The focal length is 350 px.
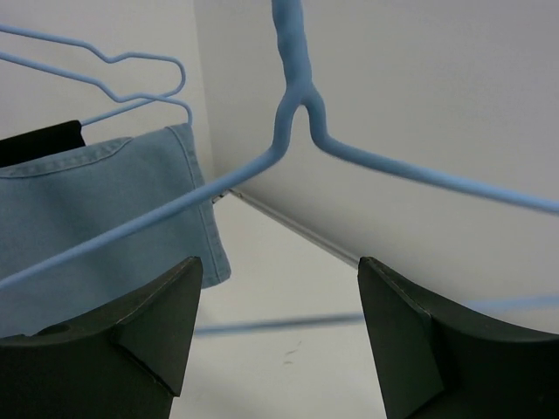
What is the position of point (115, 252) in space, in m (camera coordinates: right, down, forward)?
(-0.156, 0.036, 0.314)

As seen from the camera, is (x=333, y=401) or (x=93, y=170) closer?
(x=93, y=170)

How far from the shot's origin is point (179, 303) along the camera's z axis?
0.380ft

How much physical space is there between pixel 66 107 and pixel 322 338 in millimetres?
573

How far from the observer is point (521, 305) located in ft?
1.82

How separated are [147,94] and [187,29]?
0.16 metres

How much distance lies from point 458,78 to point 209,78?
1.705 ft

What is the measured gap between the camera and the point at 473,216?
541 mm

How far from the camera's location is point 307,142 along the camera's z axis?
0.68m

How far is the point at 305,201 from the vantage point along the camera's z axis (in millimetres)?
773

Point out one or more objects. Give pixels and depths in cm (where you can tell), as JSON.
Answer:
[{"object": "hanger", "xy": [293, 96]}, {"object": "folded blue cloth", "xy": [105, 201], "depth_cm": 28.7}]

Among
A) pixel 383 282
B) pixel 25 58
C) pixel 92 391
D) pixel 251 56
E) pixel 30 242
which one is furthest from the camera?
pixel 251 56

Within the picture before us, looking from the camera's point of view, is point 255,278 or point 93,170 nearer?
point 93,170

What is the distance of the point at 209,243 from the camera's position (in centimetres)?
36.4

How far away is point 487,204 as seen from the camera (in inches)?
20.34

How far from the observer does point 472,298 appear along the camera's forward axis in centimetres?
62.3

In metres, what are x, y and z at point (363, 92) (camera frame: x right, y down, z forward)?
(0.124, -0.195, 0.547)

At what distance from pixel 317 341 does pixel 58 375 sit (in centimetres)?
56.3
